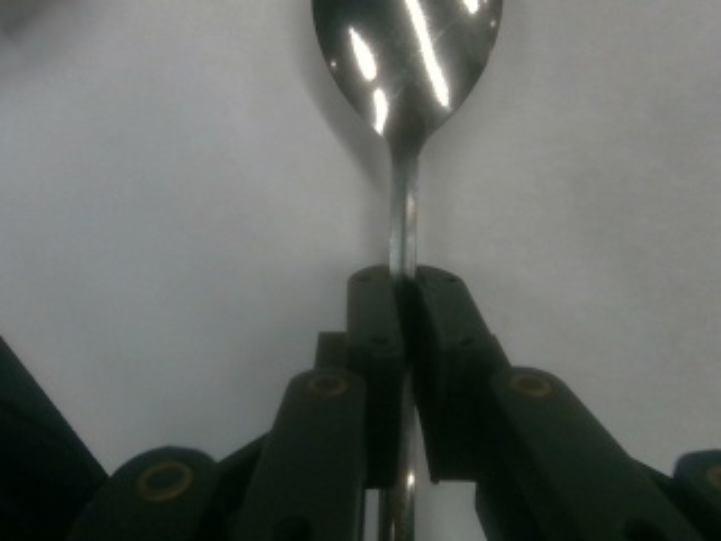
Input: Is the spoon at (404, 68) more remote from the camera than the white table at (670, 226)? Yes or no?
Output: No.
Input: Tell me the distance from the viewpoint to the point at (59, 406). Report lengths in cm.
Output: 11.9
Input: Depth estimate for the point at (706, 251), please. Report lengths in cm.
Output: 11.8
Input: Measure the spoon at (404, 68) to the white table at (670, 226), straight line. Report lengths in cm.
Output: 7.9
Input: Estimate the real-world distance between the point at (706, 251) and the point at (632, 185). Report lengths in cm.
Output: 2.5
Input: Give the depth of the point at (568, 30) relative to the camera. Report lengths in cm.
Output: 11.0
